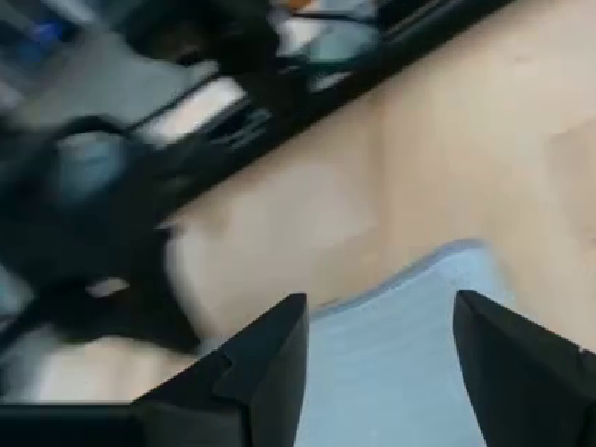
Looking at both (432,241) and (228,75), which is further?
(228,75)

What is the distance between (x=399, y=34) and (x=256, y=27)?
9.7cm

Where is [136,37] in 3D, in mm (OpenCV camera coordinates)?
(-99, -116, 294)

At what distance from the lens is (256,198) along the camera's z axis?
14.69 inches

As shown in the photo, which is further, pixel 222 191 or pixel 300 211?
pixel 222 191

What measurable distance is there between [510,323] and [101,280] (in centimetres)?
18.8

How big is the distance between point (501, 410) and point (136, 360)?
1.142ft

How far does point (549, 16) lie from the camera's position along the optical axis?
0.820 ft

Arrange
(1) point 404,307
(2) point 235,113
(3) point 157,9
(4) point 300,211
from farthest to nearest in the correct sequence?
(2) point 235,113 > (4) point 300,211 > (3) point 157,9 > (1) point 404,307

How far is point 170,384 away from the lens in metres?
0.065

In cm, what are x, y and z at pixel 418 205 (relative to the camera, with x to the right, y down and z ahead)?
(6.7, -1.0, 25.1)

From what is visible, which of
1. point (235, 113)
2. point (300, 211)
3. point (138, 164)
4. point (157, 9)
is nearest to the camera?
point (138, 164)

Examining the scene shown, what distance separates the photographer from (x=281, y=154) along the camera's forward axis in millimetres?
379

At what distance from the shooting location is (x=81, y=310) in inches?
8.48

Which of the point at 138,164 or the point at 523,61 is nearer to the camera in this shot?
the point at 138,164

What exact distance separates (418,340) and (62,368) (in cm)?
39.2

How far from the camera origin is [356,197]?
290 millimetres

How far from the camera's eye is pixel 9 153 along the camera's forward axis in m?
0.205

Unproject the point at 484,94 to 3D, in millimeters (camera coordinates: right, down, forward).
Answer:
(108, -75, 256)

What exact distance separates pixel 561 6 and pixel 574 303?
0.177 metres

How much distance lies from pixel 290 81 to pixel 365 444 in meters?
0.248

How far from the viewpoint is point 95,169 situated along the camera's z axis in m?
0.199

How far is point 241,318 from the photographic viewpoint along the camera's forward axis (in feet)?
1.022
